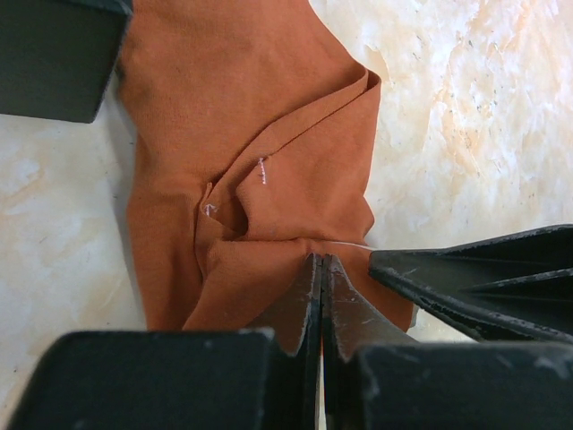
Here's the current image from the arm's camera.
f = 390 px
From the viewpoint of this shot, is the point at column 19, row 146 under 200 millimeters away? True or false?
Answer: True
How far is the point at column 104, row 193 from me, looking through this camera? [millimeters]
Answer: Roughly 132 millimeters.
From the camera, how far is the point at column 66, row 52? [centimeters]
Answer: Roughly 8.0 centimeters.
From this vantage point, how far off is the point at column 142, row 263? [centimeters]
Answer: Approximately 13.5 centimeters.
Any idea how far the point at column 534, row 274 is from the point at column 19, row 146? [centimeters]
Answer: Roughly 16.7 centimeters.
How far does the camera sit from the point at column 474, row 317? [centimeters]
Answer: Close to 11.2 centimeters.
